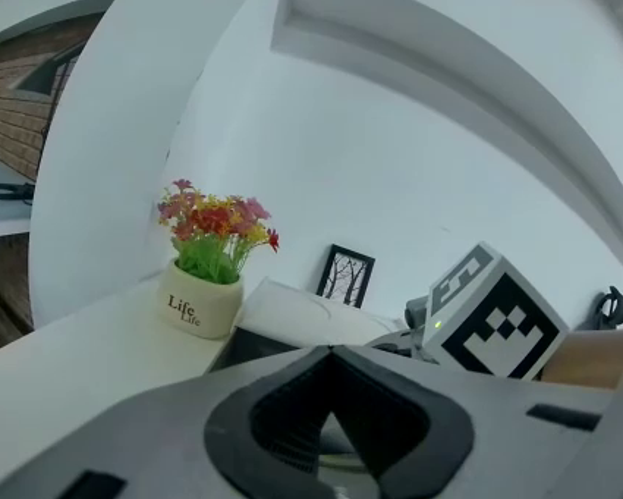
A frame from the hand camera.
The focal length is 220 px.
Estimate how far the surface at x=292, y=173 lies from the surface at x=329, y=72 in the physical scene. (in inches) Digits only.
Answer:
11.1
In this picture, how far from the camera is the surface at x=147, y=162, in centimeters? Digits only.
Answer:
30.5
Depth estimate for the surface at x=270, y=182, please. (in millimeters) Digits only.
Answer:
503
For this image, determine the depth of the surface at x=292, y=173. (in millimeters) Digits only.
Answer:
501
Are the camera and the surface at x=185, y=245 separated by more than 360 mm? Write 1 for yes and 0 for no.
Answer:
0
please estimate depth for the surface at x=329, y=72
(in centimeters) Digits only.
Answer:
46.1
